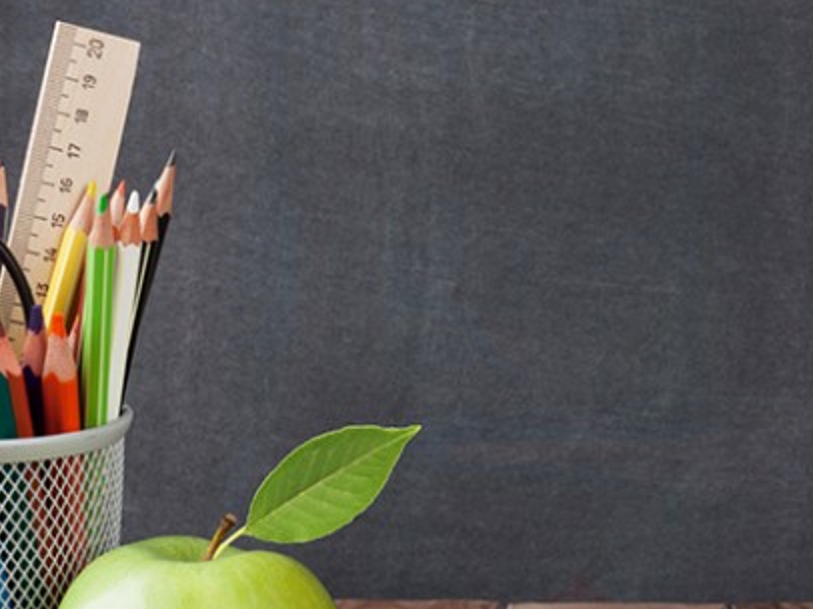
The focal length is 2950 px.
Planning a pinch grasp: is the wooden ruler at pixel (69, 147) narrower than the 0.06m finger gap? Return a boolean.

True

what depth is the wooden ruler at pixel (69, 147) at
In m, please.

0.851

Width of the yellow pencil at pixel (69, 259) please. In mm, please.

7

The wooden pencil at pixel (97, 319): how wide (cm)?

0.8

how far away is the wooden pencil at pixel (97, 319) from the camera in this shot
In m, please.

0.828

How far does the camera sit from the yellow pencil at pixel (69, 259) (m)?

0.834

